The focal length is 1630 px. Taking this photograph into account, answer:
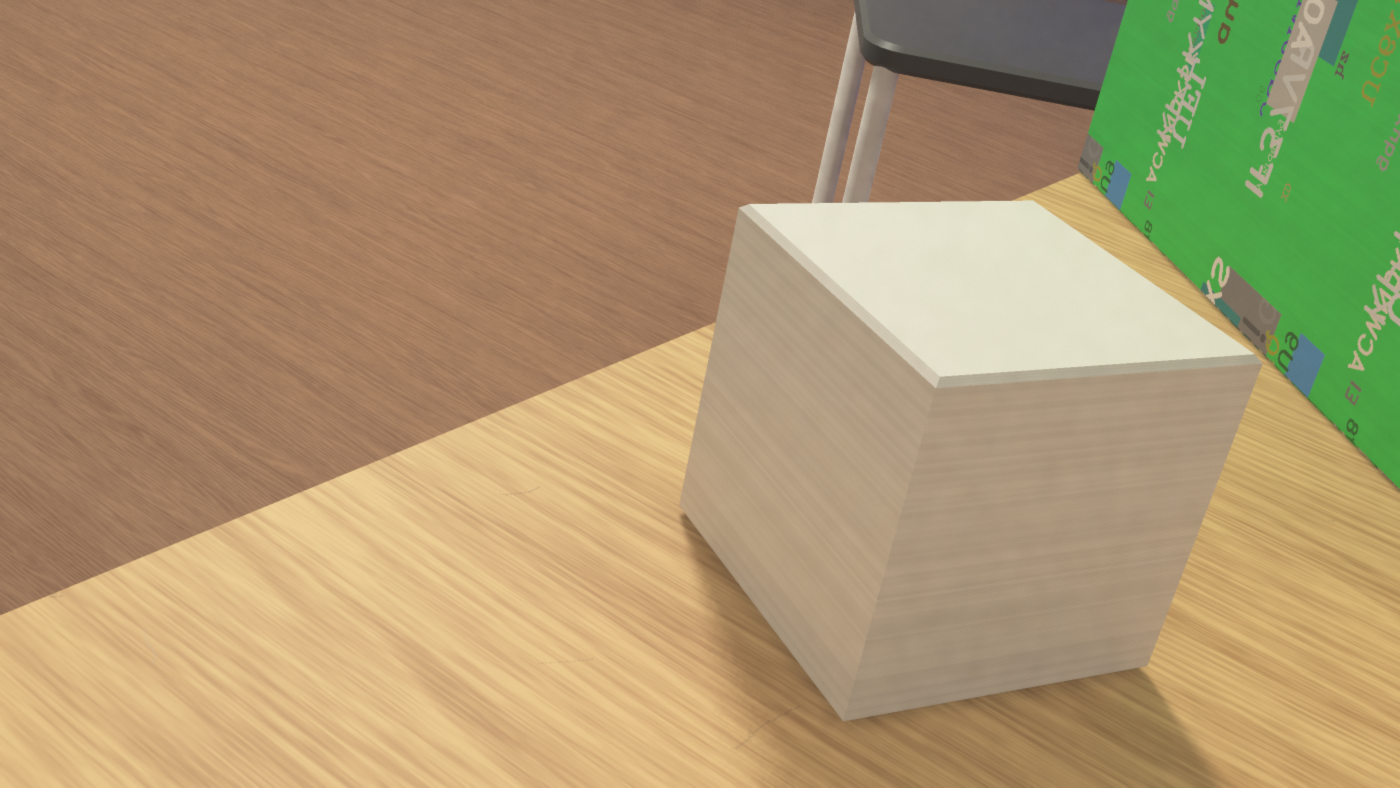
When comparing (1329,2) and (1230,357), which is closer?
(1230,357)

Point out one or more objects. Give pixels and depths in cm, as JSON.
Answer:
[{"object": "cube", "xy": [954, 446], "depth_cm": 19.5}]

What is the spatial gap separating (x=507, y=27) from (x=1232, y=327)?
2886 mm

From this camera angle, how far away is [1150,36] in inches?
15.83

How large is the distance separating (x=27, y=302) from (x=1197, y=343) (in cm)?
183.9

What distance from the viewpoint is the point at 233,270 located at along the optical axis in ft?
6.60

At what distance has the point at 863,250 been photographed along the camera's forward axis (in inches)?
8.63

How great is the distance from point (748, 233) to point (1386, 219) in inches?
5.88

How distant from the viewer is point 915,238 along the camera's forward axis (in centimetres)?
22.7

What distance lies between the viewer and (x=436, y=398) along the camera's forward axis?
182.2 centimetres

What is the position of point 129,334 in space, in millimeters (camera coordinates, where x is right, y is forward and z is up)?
(-640, 1827, 67)

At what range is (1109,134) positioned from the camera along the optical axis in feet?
1.38

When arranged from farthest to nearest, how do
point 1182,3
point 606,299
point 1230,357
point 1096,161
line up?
point 606,299, point 1096,161, point 1182,3, point 1230,357

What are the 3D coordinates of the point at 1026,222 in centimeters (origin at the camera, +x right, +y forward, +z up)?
(4.8, 24.0, 2.5)

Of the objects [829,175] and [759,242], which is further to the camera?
[829,175]

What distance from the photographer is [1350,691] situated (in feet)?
0.79

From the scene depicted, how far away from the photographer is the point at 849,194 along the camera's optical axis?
1.80 m

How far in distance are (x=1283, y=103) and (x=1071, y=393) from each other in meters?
0.18
